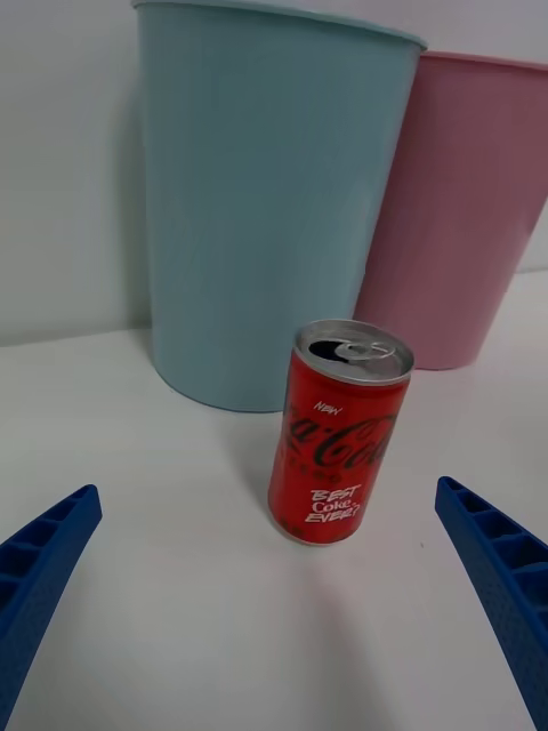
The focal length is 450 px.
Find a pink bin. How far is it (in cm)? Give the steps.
Pixel: (473, 206)
Edge pixels: (422, 369), (500, 60)
Size in pixels = √((500 - 422)² + (369 - 60)²) = 319 px
Physical size ≈ 22.4 cm
Distance = focal length · physical size / size in pixels = 450 · 22.4 / 319 = 31.6 cm
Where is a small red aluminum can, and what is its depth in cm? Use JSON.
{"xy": [339, 435], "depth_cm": 18.5}
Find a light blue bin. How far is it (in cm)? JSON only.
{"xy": [267, 194], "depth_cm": 23.6}
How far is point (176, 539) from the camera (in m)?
0.22
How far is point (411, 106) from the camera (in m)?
0.29
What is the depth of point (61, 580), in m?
0.12
